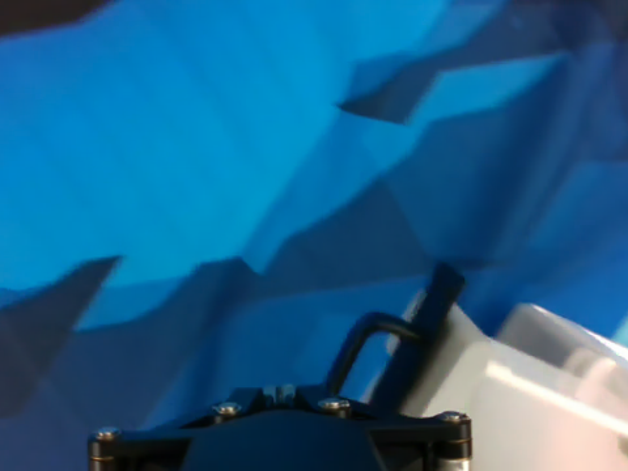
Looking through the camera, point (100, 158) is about 15.8 in away.
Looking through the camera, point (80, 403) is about 17.1 in away.
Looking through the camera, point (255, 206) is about 16.3 in away.
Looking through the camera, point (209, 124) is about 15.8 in away.
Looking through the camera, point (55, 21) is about 15.1 in away.
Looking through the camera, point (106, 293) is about 16.5 in away.
